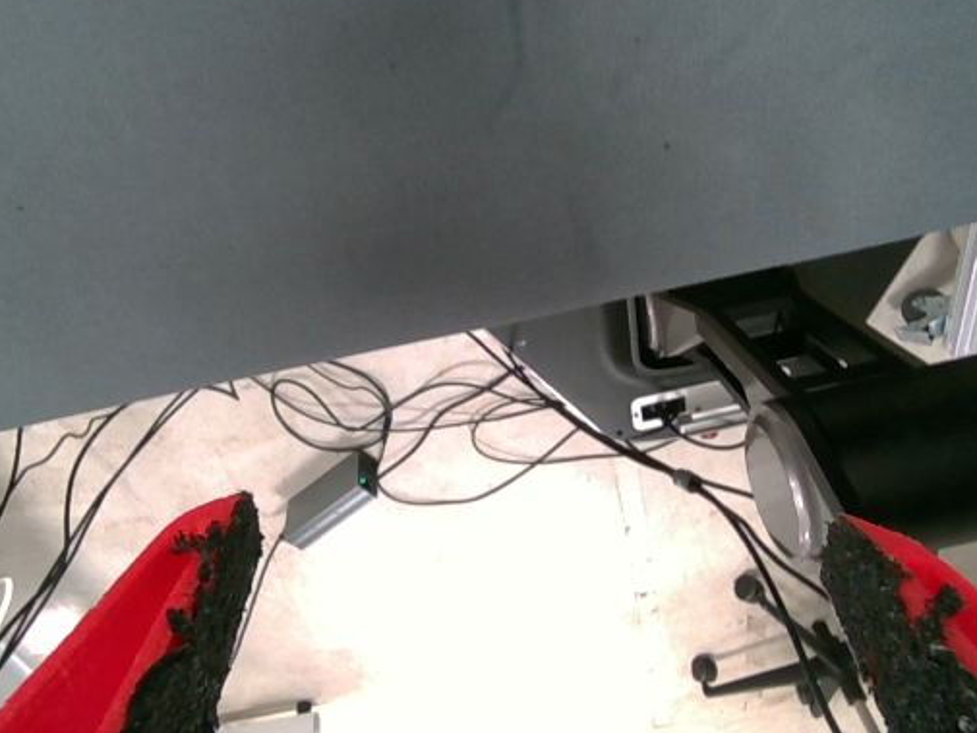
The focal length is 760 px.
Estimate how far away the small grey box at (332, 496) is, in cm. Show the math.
Physical size ≈ 23.6 cm
Edges: (281, 536), (378, 463)
Size in pixels = √((378 − 281)² + (536 − 463)²) = 121 px
Depth = focal length × physical size / size in pixels = 760 × 23.6 / 121 = 148.2 cm
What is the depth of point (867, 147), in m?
0.192
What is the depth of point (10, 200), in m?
0.178
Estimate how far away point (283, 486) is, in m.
1.510
